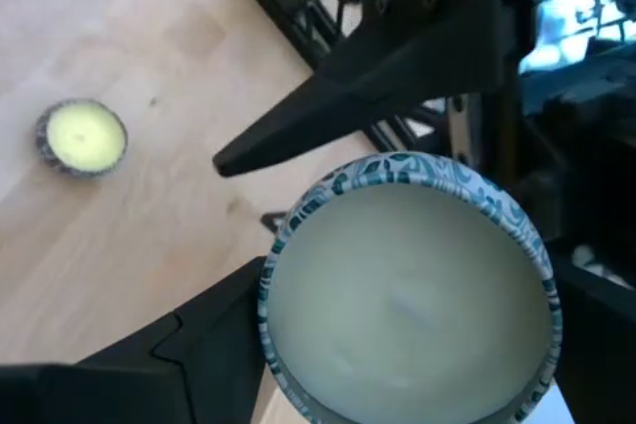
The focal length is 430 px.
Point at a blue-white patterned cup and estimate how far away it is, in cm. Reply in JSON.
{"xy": [356, 394], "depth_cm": 9.2}
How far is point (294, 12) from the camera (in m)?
0.531
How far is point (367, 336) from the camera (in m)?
0.090
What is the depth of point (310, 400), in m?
0.091
